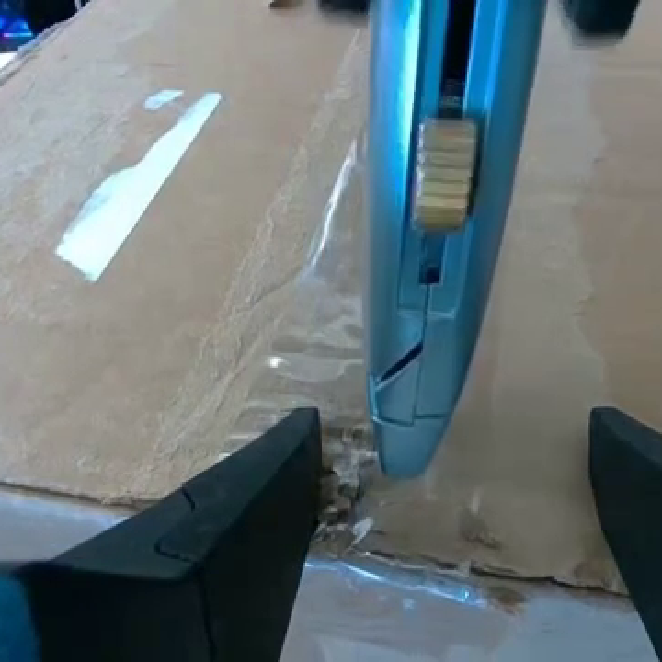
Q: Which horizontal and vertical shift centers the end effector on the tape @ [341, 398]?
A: 0.022 m to the left, then 0.001 m up
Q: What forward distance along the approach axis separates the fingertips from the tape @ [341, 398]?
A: 0.016 m
